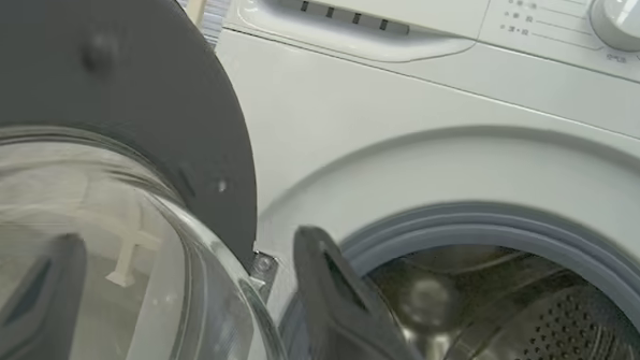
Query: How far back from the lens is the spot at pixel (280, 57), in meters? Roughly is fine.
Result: 0.43
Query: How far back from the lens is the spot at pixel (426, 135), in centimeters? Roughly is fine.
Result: 43
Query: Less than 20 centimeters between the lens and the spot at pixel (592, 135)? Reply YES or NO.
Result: NO.
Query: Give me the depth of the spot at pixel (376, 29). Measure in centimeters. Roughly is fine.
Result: 44
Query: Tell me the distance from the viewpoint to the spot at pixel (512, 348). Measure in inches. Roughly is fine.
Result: 30
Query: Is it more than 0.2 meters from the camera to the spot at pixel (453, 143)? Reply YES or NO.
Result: YES.
